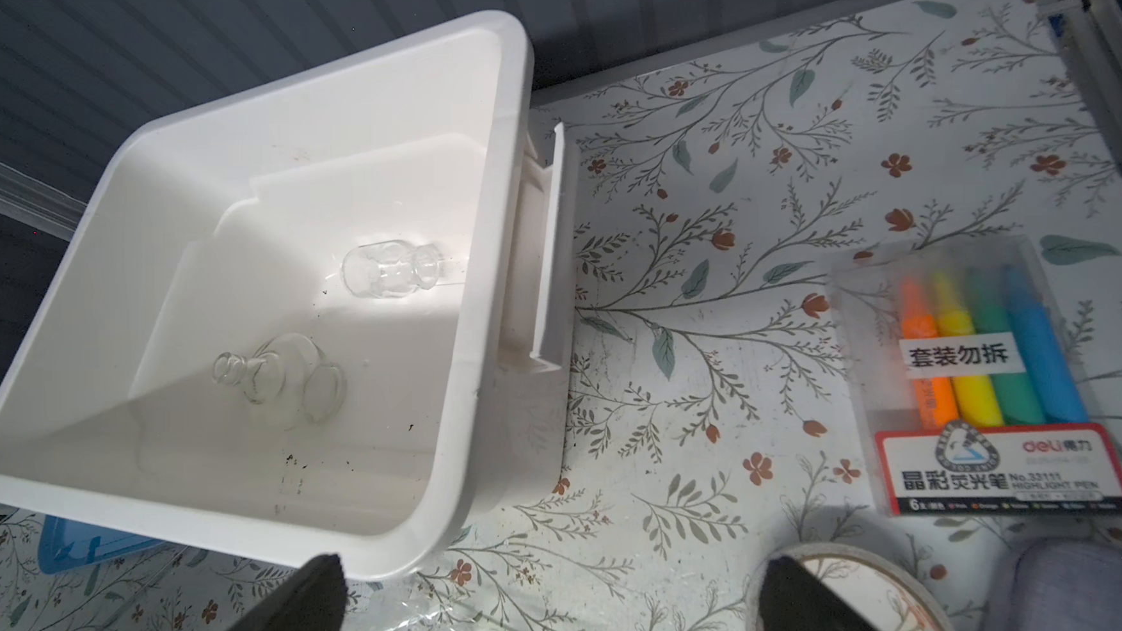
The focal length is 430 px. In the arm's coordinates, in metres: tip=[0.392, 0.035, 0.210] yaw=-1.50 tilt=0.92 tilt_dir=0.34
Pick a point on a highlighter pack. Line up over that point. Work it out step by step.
Highlighter pack: pixel (983, 439)
Going straight down, the gripper lands at: (653, 550)
Error right in the picture ≈ 0.169 m
Error up in the picture ≈ 0.047 m
Picture right, in the arm's axes = (cos(yaw), sin(yaw)) = (cos(-1.50), sin(-1.50)) = (0.071, -0.997)
Picture up, in the arm's axes = (-sin(yaw), cos(yaw)) = (0.997, 0.071)
Move = error right × picture right + error up × picture up = 0.169 × (0.071, -0.997) + 0.047 × (0.997, 0.071) = (0.059, -0.165) m
Target = tip + move = (0.392, 0.035) + (0.059, -0.165) = (0.451, -0.130) m
Distance to move = √(0.059² + (-0.165)²) = 0.175 m
Lined up before the move (within 0.02 m)? 0.175 ≥ 0.02, so no
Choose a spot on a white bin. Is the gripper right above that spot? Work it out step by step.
White bin: pixel (381, 146)
Going straight down, the gripper lands at: (653, 550)
Error right in the picture ≈ -0.143 m
Error up in the picture ≈ 0.234 m
Picture right, in the arm's axes = (cos(yaw), sin(yaw)) = (cos(-1.50), sin(-1.50)) = (0.071, -0.997)
Picture up, in the arm's axes = (-sin(yaw), cos(yaw)) = (0.997, 0.071)
Move = error right × picture right + error up × picture up = -0.143 × (0.071, -0.997) + 0.234 × (0.997, 0.071) = (0.223, 0.159) m
Target = tip + move = (0.392, 0.035) + (0.223, 0.159) = (0.615, 0.194) m
Distance to move = √(0.223² + 0.159²) = 0.274 m
Lined up (within 0.02 m)? 0.274 ≥ 0.02, so no
